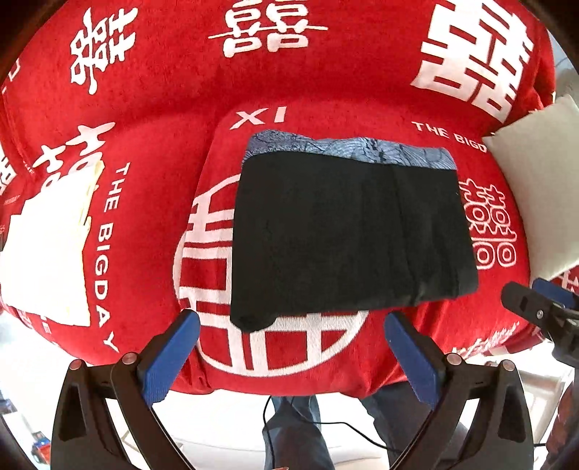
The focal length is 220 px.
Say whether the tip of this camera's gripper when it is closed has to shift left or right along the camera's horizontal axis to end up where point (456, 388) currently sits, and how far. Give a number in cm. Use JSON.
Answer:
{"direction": "right", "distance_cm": 5.6}

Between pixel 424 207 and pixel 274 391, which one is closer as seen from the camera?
pixel 424 207

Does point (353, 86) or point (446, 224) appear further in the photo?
point (353, 86)

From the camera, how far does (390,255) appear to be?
20.0 cm

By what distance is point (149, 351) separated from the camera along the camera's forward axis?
0.07 m

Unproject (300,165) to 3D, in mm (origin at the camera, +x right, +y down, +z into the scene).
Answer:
(9, -81, 212)

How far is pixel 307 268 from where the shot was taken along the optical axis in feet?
0.64

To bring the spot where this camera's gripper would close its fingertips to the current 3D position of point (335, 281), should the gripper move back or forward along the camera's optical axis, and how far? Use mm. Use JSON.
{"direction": "forward", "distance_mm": 62}

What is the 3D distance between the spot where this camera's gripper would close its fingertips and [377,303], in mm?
102

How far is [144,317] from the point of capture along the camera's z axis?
256mm

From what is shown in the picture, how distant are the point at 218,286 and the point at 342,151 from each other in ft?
0.71

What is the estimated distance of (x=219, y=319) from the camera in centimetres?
25.9

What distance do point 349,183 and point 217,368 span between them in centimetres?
28.2

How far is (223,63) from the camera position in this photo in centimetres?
26.2

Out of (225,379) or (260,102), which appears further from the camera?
(260,102)

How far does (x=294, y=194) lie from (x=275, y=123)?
209 mm

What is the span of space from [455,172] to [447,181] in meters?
0.02

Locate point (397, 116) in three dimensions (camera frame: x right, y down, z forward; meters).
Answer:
(0.206, -0.250, 0.341)

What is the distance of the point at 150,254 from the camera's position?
0.913 ft

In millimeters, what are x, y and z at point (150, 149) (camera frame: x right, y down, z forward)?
(-260, -180, 325)

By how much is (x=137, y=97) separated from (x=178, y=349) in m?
0.46

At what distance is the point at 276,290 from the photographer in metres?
0.19

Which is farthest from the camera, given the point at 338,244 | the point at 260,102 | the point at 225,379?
the point at 260,102

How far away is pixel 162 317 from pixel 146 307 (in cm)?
3.0

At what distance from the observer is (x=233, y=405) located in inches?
28.54

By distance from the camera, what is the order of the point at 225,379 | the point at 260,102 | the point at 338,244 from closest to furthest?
the point at 338,244
the point at 225,379
the point at 260,102

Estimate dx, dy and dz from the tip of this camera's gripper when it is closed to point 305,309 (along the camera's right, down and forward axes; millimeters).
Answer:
(13, 19, 57)
